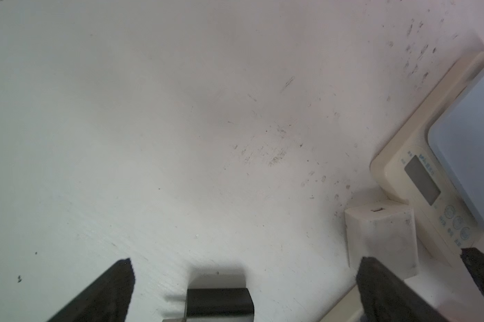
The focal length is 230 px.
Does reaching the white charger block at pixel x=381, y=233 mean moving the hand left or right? That's right.
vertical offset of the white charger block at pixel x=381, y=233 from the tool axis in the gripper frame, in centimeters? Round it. Go 7 cm down.
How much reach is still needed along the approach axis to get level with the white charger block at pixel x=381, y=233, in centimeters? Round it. 8 cm more.
